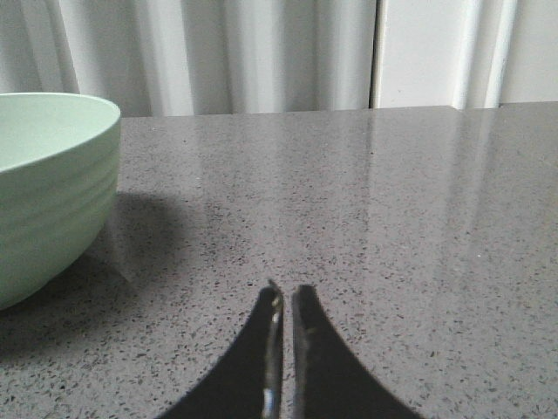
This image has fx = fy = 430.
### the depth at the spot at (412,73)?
631 millimeters

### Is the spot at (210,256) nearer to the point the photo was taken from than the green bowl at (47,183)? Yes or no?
No

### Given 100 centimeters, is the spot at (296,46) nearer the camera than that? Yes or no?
Yes

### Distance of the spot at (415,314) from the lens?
234 millimeters

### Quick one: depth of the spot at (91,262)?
288 millimeters

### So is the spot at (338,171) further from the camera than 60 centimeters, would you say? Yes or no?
No

